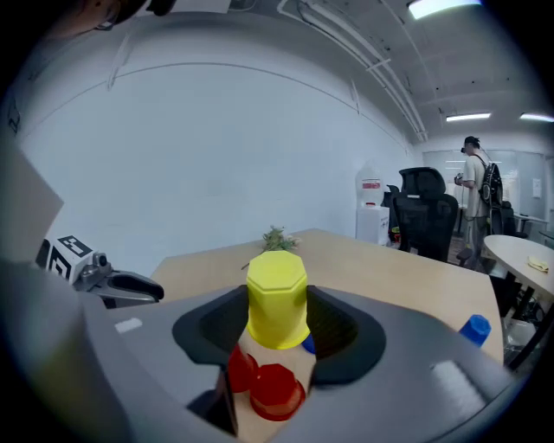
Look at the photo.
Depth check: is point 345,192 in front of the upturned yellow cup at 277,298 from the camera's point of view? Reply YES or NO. NO
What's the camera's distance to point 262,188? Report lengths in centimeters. 88 cm
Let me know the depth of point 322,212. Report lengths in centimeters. 114 cm
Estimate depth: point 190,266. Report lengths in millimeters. 489 mm
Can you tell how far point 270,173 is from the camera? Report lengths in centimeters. 89 cm
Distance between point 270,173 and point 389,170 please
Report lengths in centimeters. 221 cm
